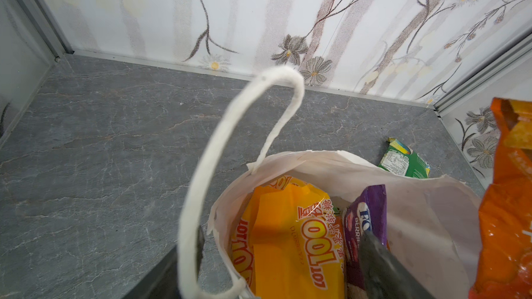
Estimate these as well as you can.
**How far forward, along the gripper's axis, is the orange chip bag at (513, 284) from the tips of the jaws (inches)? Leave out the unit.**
0.3

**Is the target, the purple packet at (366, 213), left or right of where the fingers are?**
right

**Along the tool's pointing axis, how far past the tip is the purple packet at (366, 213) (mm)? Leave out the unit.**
58

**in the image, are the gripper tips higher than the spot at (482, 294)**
yes

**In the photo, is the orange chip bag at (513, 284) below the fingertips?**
yes

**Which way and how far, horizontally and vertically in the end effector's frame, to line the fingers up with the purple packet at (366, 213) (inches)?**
right: 2.9 and down: 2.0

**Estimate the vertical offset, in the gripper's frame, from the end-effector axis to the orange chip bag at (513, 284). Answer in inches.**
down: 2.2

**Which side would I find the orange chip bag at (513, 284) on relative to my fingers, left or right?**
right

